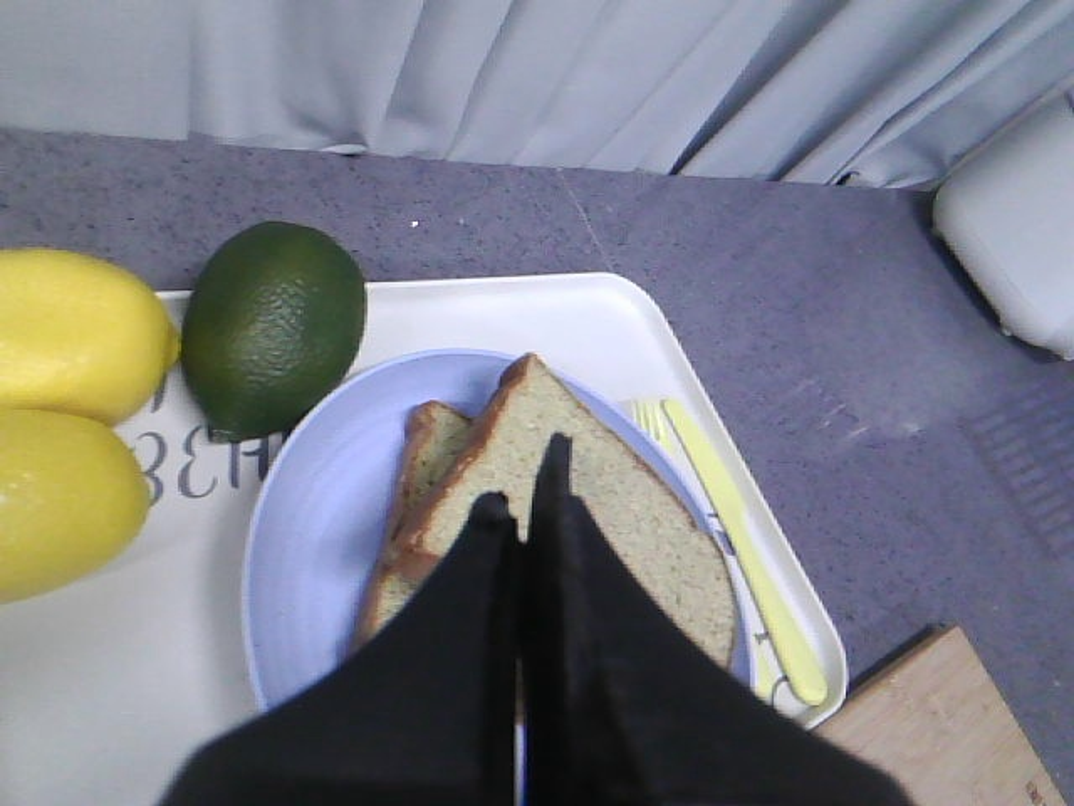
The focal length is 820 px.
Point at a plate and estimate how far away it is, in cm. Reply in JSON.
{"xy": [323, 504], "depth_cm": 32.9}
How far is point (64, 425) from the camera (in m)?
0.242
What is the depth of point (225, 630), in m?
0.286
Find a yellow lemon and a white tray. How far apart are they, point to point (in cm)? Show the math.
Yellow lemon: at (88, 334), depth ≈ 25.7 cm
White tray: at (121, 664), depth ≈ 26.4 cm
Gap across the image ≈ 10.4 cm
Depth gap = 26.4 - 25.7 = 0.7 cm
Distance = √(gap across the image² + depth gap²) = √(10.4² + 0.7²) = 10.4 cm
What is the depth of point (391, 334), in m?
0.395
